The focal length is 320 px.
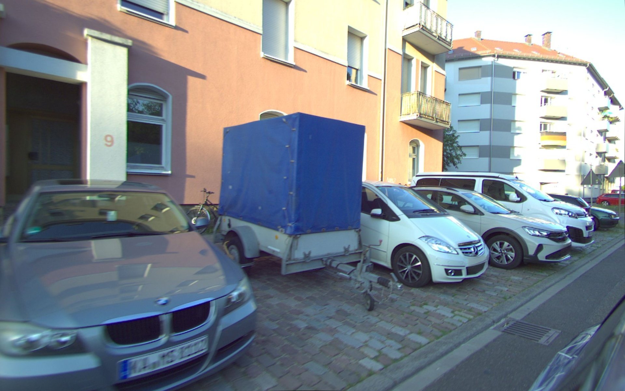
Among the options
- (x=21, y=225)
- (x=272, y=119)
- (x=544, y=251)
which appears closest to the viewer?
(x=21, y=225)

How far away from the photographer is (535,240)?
592 cm

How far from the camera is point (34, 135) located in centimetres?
801

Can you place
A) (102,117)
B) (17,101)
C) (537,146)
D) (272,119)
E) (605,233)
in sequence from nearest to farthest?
(272,119)
(102,117)
(17,101)
(605,233)
(537,146)

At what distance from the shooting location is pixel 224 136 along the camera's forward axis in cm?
579

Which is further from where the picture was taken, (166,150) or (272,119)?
(166,150)

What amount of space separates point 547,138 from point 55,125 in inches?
1655

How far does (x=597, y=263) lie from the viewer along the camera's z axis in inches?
272

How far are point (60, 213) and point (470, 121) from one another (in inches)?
1529

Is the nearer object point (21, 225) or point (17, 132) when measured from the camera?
point (21, 225)

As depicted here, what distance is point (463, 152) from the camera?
3616 centimetres

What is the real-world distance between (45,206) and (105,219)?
3.24 ft

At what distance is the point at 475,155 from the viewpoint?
117ft

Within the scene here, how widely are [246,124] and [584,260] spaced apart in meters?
7.65

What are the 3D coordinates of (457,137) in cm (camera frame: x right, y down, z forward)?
(1384, -484, 3004)

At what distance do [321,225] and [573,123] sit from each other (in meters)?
45.2

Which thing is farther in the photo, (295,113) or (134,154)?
(134,154)

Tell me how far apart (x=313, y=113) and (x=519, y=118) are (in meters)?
39.7

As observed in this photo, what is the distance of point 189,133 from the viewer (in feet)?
27.3

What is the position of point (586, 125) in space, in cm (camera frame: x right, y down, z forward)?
(3152, -723, 3667)

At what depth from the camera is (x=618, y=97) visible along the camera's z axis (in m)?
50.6

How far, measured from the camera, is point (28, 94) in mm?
7942

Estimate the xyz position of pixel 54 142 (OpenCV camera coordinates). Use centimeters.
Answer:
(-651, -121, 829)
